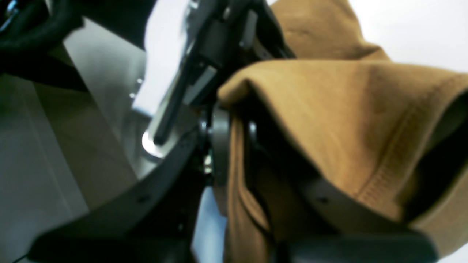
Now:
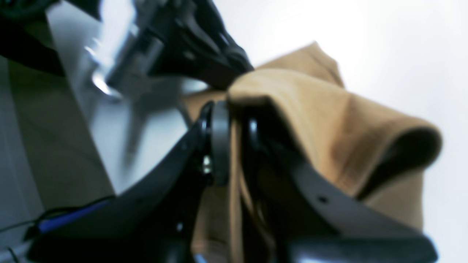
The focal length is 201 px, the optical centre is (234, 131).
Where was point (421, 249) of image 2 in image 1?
on the gripper
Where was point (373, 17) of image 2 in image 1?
out of view
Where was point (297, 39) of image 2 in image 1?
out of view
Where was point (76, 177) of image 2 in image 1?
[116, 182]
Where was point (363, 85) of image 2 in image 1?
[434, 33]
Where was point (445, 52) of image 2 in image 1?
out of view
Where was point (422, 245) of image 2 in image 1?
on the gripper
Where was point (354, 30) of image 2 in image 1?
out of view
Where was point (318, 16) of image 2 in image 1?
out of view
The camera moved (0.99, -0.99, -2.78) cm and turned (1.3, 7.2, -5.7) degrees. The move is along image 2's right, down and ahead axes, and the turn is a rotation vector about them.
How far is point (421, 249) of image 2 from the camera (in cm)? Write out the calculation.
Same point in image 1: it moves with the camera, so can't triangulate
Depth ≈ 3.7 cm
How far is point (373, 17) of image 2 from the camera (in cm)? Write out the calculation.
Same point in image 1: out of view, so can't triangulate
Depth ≈ 18.6 cm
